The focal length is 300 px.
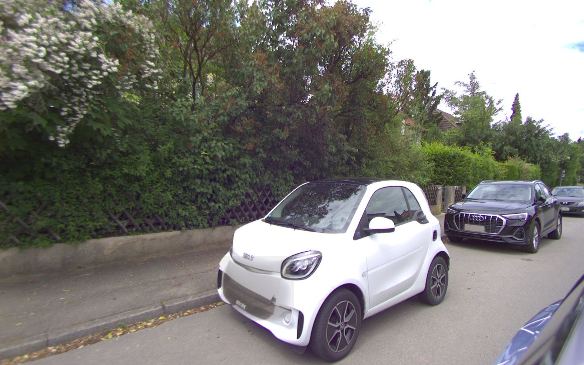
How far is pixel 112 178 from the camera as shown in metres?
4.72

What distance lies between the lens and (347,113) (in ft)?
25.3

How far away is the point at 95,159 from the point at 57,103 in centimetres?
114

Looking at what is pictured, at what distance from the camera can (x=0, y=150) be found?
3.72m

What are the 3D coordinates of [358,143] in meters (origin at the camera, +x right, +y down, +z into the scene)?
(2.10, -1.03, 9.00)

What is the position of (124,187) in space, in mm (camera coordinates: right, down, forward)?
(-2614, 125, 4818)

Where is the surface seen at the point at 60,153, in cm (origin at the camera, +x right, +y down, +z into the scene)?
(-311, -33, 413)

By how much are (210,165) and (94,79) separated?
89.2 inches

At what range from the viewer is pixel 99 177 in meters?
4.68

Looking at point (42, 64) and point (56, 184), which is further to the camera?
point (56, 184)

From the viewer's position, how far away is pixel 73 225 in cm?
439

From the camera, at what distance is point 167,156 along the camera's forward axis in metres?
5.25

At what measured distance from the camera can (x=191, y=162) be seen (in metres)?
5.42

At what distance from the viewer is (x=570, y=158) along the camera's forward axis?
28.5m

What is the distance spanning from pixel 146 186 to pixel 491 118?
29099mm

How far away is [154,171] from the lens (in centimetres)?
513

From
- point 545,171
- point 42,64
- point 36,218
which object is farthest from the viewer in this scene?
point 545,171

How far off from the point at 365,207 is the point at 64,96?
14.1 feet

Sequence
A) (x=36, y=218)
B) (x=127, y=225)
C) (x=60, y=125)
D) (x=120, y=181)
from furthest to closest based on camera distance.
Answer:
(x=127, y=225)
(x=120, y=181)
(x=36, y=218)
(x=60, y=125)

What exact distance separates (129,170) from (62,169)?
33.1 inches

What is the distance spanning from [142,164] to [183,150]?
29.6 inches

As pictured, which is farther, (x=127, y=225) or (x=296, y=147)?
(x=296, y=147)

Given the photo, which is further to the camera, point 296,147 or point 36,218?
point 296,147
